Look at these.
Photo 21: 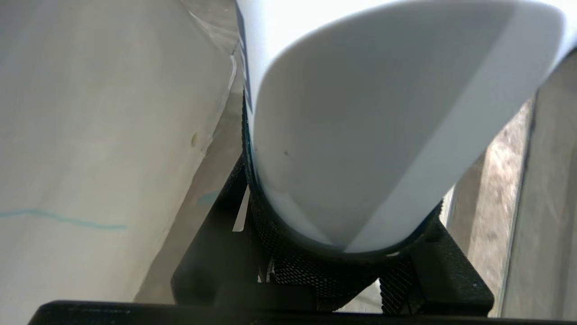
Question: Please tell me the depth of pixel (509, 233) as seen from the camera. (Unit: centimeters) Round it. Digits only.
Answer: 29

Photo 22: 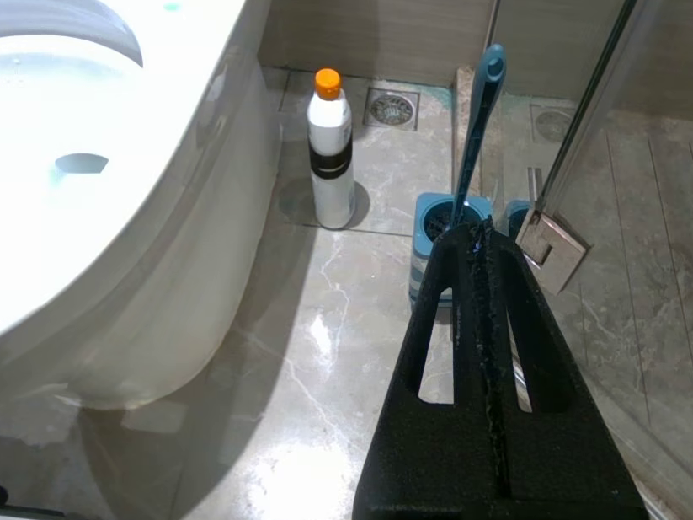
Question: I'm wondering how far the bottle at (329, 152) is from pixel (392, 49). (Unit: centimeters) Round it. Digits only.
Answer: 37

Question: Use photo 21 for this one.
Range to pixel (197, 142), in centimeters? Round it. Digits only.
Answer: 34

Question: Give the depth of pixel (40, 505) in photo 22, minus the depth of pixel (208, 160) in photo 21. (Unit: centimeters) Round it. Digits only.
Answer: 35

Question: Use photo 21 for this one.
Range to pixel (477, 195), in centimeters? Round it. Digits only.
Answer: 31

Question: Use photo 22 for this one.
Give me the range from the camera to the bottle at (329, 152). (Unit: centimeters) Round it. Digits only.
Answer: 77

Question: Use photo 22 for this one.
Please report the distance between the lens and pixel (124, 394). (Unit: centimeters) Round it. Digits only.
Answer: 75

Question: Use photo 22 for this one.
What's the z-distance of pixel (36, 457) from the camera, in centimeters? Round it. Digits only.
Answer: 76

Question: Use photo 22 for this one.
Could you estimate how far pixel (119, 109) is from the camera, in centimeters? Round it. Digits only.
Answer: 67

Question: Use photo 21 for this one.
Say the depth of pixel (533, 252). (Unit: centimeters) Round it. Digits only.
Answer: 28

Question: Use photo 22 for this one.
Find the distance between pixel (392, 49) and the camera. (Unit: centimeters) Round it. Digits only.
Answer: 103

